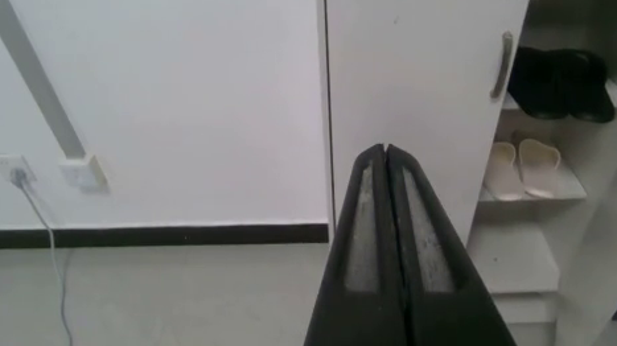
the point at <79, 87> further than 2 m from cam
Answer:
No
